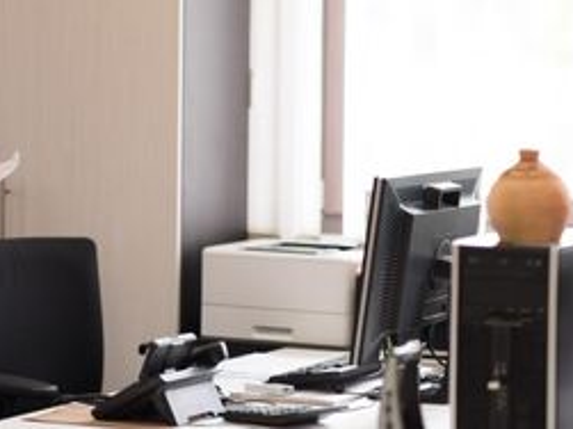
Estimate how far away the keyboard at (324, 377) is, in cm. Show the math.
Edge pixels: (270, 377), (377, 377)
True size ≈ 20.9 cm
Size in pixels = 377 - 270 = 107 px
Focal length ≈ 2040 px
Depth = focal length × true size / size in pixels = 2040 × 20.9 / 107 = 398.5 cm
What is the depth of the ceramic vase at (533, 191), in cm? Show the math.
Edge pixels: (528, 148), (528, 246)
True size ≈ 15.8 cm
Size in pixels = 246 - 148 = 98 px
Depth = focal length × true size / size in pixels = 2040 × 15.8 / 98 = 328.9 cm
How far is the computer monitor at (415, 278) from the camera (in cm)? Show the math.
Edge pixels: (399, 175), (375, 363)
True size ≈ 34.9 cm
Size in pixels = √((399 - 375)² + (363 - 175)²) = 190 px
Depth = focal length × true size / size in pixels = 2040 × 34.9 / 190 = 374.7 cm
